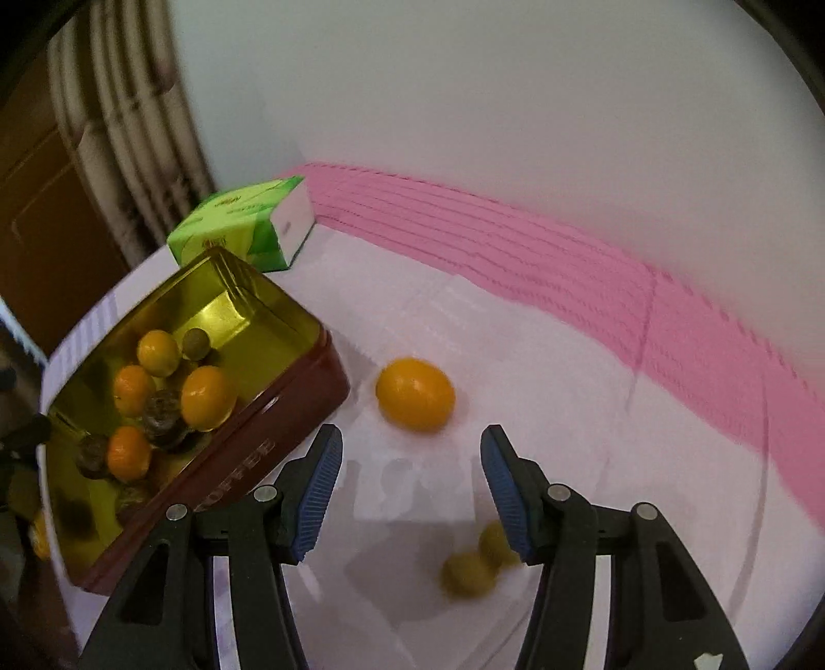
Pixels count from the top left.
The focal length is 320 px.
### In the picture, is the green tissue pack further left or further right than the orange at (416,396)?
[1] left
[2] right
1

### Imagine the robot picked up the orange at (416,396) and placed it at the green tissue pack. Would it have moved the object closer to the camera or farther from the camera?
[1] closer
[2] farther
2

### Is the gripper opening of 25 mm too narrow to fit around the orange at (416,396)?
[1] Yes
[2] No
1

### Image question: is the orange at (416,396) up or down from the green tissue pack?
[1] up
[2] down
2

